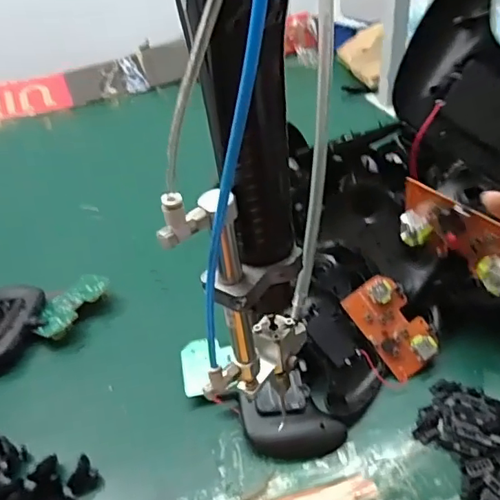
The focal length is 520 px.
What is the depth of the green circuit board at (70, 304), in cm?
57.5
